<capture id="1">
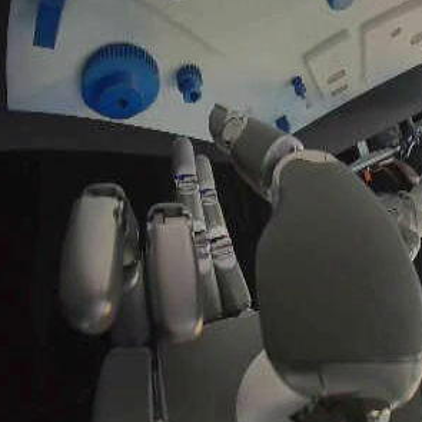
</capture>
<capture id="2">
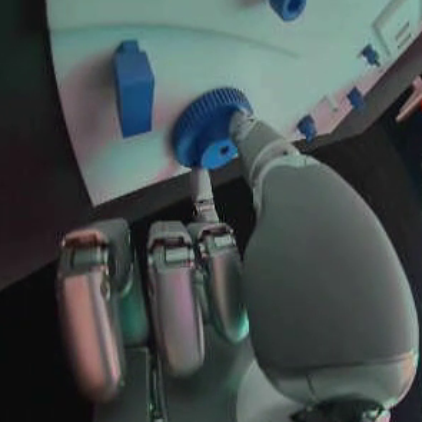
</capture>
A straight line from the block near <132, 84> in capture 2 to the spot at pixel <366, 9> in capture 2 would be 16.9 centimeters long.
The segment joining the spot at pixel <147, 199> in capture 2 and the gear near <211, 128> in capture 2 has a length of 10.4 centimeters.
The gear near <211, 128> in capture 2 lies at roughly 11.9 centimeters from the camera.
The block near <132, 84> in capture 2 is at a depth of 5.6 centimeters.
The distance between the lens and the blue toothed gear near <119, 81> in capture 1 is 11.3 centimeters.
